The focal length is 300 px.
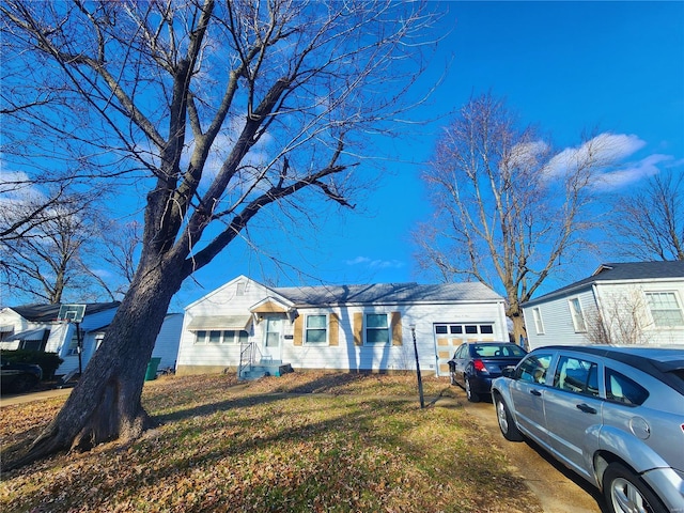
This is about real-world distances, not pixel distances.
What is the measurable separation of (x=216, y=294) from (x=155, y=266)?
12.3 m

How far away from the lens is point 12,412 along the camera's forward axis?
810 centimetres

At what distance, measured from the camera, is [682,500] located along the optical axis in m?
2.15

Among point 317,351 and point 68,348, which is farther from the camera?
point 68,348

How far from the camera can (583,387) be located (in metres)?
3.41

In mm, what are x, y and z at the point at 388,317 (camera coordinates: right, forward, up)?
(2228, 14602, -2945)

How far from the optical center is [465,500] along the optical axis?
3.40 metres

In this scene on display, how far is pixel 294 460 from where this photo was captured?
436 centimetres

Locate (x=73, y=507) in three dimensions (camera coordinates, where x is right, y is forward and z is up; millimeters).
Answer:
(-3022, 3426, -2818)

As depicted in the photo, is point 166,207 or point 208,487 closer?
point 208,487

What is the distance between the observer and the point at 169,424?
5.81 meters

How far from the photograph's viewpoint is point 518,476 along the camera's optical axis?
13.3ft

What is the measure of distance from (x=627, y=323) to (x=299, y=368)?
45.7ft

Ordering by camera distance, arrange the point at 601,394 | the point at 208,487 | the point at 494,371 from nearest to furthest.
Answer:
1. the point at 601,394
2. the point at 208,487
3. the point at 494,371

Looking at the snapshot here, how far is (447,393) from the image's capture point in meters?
9.29

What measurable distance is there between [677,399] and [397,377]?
36.0 feet

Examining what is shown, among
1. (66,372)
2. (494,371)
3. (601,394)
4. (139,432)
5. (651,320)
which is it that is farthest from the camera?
(66,372)

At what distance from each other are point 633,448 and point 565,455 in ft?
4.13

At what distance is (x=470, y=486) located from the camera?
3736 millimetres

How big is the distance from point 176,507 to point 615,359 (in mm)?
4908

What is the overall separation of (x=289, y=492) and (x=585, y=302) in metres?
15.3

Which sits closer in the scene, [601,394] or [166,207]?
[601,394]

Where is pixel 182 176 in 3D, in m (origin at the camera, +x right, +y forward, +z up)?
(-2.75, 5.25, 1.37)
